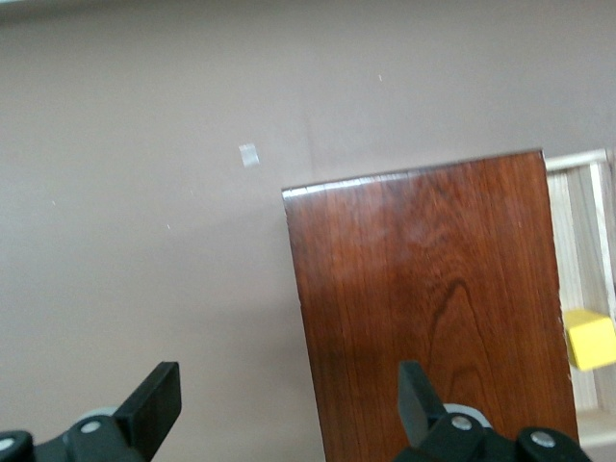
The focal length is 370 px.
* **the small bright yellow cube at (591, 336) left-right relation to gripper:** right
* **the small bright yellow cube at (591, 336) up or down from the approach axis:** down
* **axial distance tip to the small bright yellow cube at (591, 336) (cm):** 24.5
